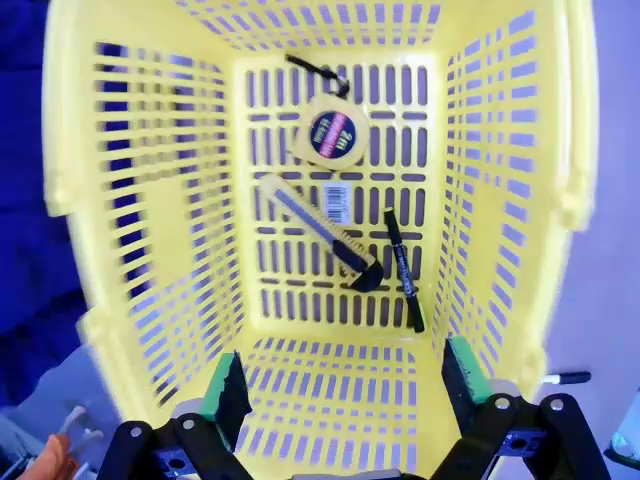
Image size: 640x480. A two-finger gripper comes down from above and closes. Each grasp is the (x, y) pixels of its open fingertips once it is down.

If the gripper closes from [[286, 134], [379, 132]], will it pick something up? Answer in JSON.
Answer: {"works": true}

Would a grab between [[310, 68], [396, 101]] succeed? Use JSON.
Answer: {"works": false, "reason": "misses"}

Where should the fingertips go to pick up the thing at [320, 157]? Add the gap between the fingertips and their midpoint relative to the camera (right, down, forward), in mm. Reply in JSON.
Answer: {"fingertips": [[292, 118], [378, 149]], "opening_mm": 80, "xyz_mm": [15, -95, 303]}

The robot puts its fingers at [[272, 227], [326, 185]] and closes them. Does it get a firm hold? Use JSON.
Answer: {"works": true}

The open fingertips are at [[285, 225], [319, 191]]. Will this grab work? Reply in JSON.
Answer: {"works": true}

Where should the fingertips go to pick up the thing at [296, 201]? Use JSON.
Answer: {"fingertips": [[310, 259], [355, 214]]}

